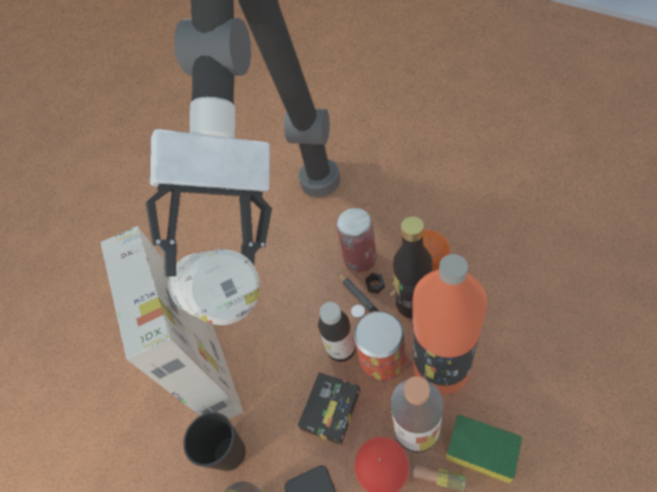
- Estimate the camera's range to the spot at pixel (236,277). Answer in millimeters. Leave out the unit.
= 526
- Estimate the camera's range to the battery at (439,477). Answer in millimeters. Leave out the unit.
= 687
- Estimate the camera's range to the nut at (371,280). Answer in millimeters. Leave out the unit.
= 895
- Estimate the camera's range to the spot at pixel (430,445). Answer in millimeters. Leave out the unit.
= 708
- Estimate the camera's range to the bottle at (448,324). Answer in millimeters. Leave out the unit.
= 576
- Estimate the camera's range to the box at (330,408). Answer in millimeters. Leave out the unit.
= 756
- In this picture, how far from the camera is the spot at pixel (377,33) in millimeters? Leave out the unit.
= 1328
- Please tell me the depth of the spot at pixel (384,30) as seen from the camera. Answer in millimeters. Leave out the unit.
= 1331
